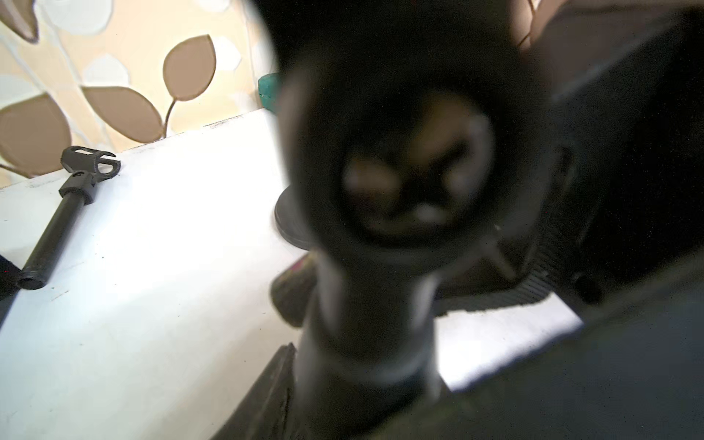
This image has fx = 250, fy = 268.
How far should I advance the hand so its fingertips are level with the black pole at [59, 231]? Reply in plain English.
Depth-wise, along the approach, the black pole at [59, 231] lies in front of the fingers by 5.7 inches.
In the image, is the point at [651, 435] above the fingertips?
No.
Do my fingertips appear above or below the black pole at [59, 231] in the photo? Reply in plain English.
In the photo, the fingertips are below the black pole at [59, 231].
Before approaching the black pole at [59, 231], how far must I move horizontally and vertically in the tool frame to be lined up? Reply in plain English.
The sideways and vertical offset from the gripper's axis to the black pole at [59, 231] is 11.1 inches left and 1.1 inches down.
